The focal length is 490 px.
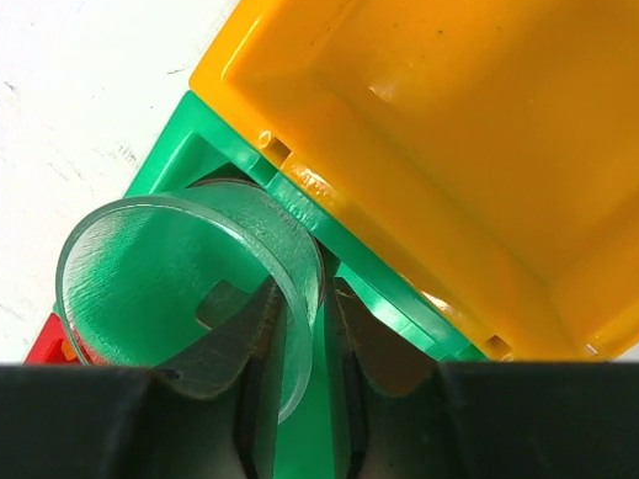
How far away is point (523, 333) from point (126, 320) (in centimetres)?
13.5

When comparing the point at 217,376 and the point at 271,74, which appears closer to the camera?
the point at 217,376

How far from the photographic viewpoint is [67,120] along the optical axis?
10.19 inches

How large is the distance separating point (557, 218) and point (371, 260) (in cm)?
10.0

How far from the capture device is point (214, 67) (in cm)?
14.0

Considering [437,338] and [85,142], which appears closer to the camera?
[437,338]

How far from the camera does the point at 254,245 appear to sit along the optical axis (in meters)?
0.127

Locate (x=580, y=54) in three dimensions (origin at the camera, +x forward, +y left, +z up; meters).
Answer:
(0.180, -0.098, 0.069)

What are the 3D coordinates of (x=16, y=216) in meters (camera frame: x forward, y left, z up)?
(0.296, 0.188, 0.015)

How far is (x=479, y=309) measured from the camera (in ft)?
0.486

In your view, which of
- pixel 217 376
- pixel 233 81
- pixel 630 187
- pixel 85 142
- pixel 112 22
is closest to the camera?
pixel 217 376

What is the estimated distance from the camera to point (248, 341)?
0.092m

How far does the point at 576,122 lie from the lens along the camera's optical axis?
0.620 feet

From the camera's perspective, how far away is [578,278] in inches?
7.93

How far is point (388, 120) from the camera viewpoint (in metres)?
0.208

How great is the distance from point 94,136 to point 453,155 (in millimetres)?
187

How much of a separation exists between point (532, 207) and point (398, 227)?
87 millimetres

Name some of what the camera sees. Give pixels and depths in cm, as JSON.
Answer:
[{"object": "yellow bin", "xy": [477, 94], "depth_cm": 19.5}]
